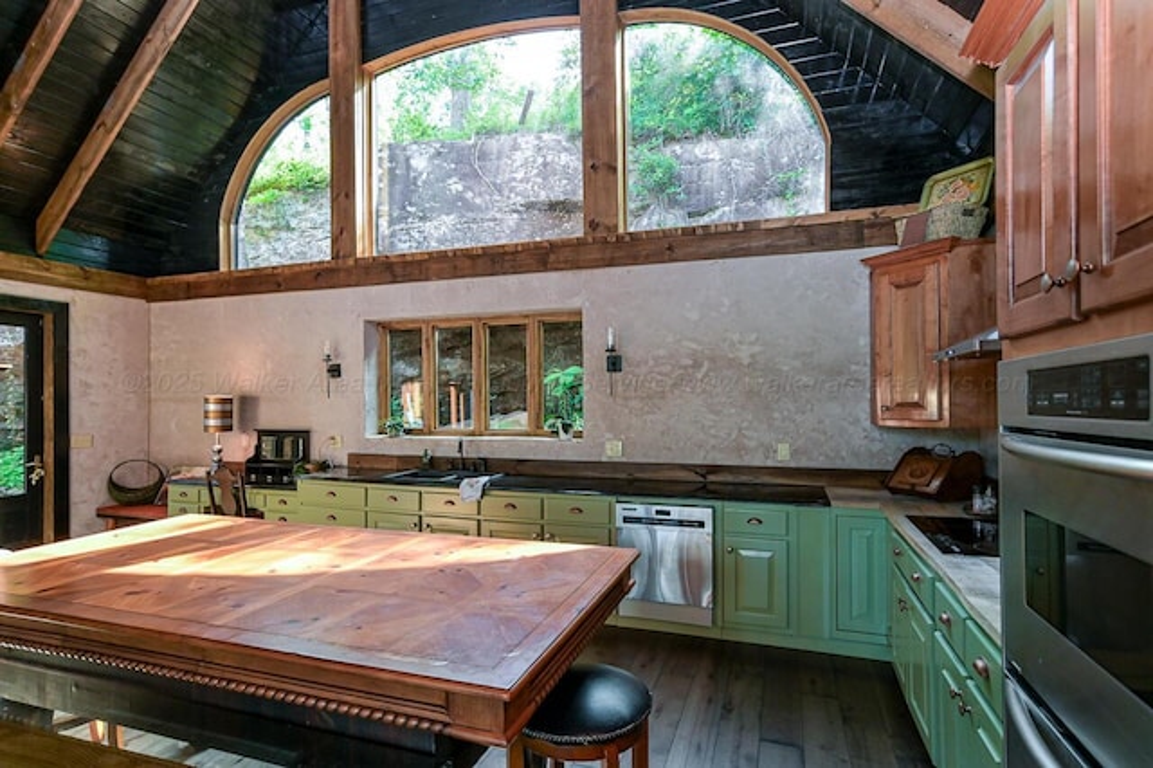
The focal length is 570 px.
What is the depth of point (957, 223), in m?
2.920
